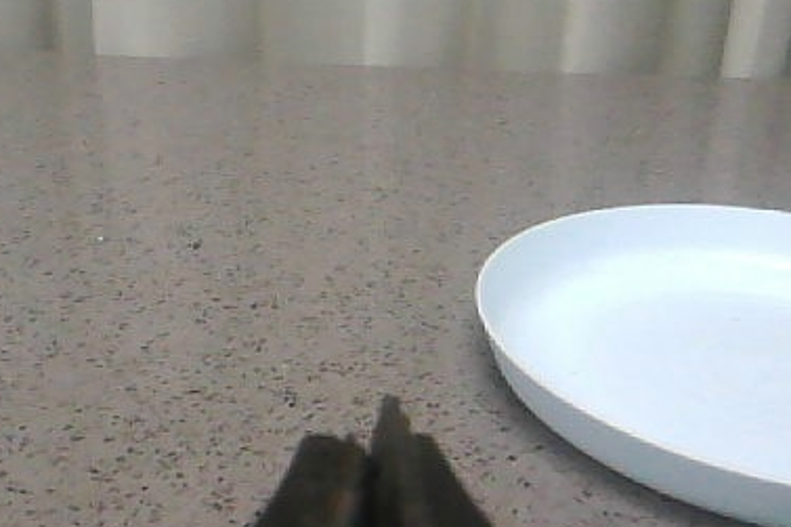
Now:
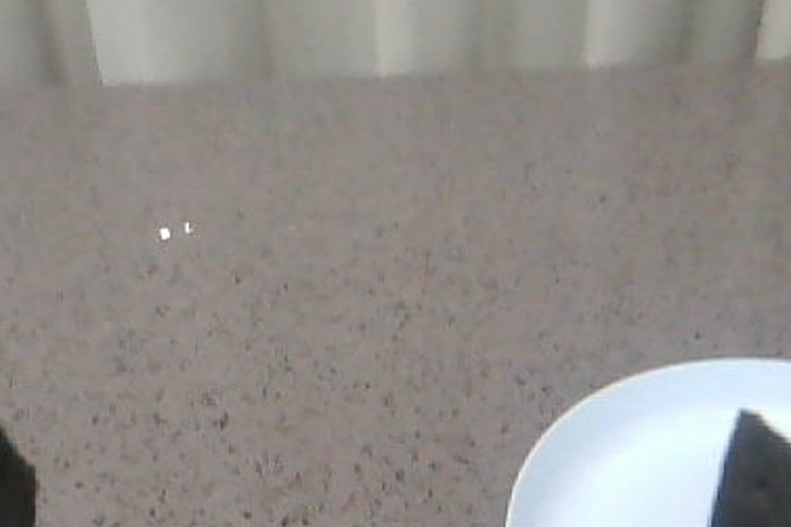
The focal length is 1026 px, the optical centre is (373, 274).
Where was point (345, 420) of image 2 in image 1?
[318, 250]
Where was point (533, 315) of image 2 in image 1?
[507, 201]
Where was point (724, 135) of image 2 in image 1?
[690, 115]
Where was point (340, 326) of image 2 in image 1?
[318, 197]
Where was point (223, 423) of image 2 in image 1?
[197, 245]
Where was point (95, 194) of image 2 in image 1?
[84, 112]
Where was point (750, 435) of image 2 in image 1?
on the gripper
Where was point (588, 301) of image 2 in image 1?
[560, 195]
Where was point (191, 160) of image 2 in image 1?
[180, 100]
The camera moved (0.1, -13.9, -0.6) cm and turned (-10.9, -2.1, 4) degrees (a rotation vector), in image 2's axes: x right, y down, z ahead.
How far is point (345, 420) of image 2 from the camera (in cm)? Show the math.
In image 1: (318, 250)
Lens distortion: small
Corrected for the turn = (318, 250) rotated by (10.9, 2.1, -4) degrees = (346, 54)
Parallax in y = 54 - 420 = -366 px
Pixels from centre = 54 - 274 = -220 px
Depth = (focal length · move down - pixels from centre · move ahead) / parallax = (1026 · (-13.9) - (-220) · (-0.6)) / (-366) = (-14261.4 - 132) / (-366) = -14393.4 / (-366) = 39.3 cm
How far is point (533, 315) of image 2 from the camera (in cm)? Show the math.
In image 1: (507, 201)
Lens distortion: small
Corrected for the turn = (507, 201) rotated by (10.9, 2.1, -4) degrees = (538, -12)
Parallax in y = -12 - 315 = -327 px
Pixels from centre = -12 - 274 = -286 px
Depth = (focal length · move down - pixels from centre · move ahead) / parallax = (1026 · (-13.9) - (-286) · (-0.6)) / (-327) = (-14261.4 - 171.6) / (-327) = -14433 / (-327) = 44.1 cm
